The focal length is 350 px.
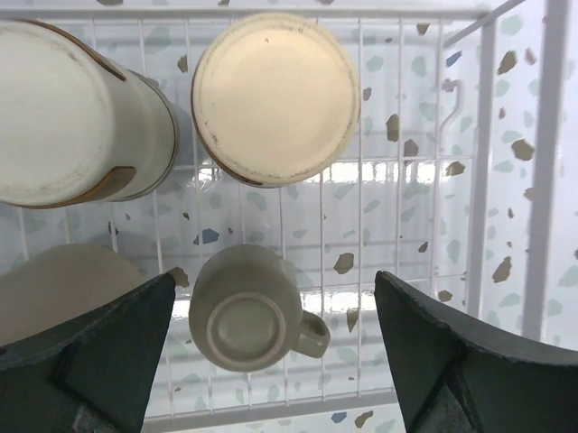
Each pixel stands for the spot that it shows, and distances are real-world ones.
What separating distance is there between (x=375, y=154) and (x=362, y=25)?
0.312ft

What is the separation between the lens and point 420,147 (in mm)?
277

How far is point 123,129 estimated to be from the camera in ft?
0.45

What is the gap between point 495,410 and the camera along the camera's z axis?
6.2 cm

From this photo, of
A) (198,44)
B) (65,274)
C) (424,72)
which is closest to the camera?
(65,274)

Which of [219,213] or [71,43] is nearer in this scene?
[71,43]

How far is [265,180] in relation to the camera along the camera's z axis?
138 mm

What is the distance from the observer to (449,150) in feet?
0.92

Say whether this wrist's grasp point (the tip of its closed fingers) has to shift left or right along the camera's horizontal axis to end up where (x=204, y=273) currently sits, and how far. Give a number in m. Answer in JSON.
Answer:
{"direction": "left", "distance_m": 0.043}

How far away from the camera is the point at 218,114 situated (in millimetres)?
131

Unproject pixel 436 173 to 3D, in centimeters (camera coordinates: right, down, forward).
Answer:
(11.3, -3.6, 27.9)

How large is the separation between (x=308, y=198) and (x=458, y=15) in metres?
0.15

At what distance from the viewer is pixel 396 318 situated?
117mm

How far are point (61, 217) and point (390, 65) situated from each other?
268mm

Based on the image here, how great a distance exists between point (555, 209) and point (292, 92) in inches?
11.08

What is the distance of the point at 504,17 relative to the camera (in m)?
0.27

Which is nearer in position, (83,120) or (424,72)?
(83,120)

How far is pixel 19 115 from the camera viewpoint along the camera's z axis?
121 millimetres

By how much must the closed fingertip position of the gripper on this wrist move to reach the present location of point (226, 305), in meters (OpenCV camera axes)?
(-0.026, 0.018, 0.026)

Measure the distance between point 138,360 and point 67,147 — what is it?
0.08m

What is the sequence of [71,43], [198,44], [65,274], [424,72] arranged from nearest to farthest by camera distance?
[71,43] < [65,274] < [198,44] < [424,72]

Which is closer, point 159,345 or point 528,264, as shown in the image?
point 159,345

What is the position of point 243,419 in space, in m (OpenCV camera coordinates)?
(-0.035, 0.138, 0.241)

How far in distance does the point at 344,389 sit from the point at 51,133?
28.0cm

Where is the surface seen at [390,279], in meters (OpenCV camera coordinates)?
(0.035, 0.022, 0.129)

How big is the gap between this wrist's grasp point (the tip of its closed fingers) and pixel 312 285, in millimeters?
139

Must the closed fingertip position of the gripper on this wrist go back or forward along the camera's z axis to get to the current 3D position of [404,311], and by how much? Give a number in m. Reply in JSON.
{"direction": "back", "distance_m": 0.040}
